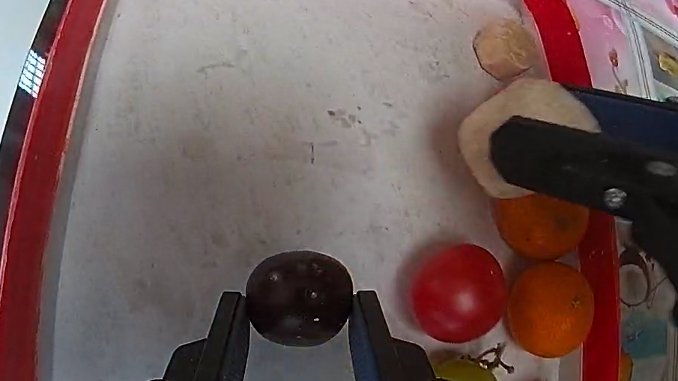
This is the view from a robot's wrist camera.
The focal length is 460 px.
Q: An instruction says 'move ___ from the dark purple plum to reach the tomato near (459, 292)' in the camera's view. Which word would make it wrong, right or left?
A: Left
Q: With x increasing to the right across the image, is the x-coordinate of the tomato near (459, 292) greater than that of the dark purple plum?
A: Yes
